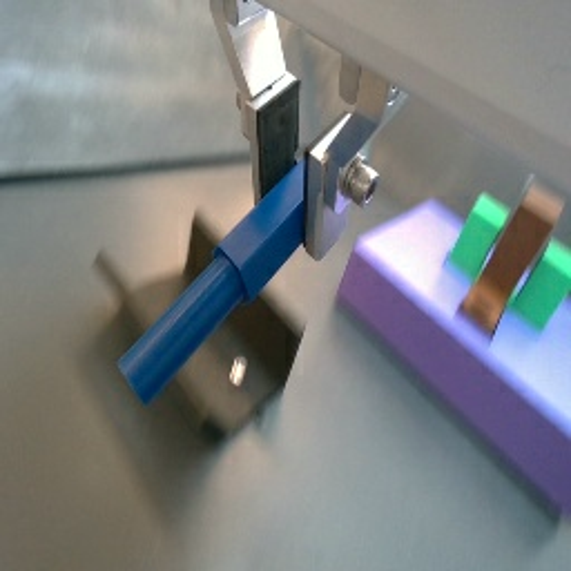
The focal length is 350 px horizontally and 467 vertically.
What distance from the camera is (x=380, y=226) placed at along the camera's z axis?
53.5 centimetres

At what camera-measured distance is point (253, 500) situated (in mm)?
201

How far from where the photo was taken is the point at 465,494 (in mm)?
255

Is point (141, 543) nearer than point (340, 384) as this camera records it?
Yes

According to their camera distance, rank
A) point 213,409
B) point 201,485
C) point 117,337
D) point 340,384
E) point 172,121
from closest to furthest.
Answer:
point 201,485, point 213,409, point 117,337, point 340,384, point 172,121

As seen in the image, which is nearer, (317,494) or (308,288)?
(317,494)

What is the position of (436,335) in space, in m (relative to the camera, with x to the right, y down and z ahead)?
(0.136, 0.033, 0.300)

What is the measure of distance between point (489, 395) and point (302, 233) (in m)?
0.225

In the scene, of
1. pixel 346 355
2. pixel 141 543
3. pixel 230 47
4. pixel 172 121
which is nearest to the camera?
pixel 230 47

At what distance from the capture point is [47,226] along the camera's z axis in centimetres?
29.2

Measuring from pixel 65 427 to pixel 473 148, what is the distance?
586 millimetres

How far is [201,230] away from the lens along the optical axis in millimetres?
279

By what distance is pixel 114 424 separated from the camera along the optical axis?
20.3cm

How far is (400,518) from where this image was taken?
0.739 ft

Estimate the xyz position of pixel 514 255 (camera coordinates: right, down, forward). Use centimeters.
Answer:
(22.0, -2.1, 32.3)

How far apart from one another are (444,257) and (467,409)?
0.139m

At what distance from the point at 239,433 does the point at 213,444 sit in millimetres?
19

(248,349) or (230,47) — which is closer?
(230,47)

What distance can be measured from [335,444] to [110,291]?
0.626 ft

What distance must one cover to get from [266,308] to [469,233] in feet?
0.793

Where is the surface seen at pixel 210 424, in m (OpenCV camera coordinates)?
(-0.044, 0.067, 0.222)

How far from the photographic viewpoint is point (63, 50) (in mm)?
351

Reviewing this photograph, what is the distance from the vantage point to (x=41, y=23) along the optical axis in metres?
0.339
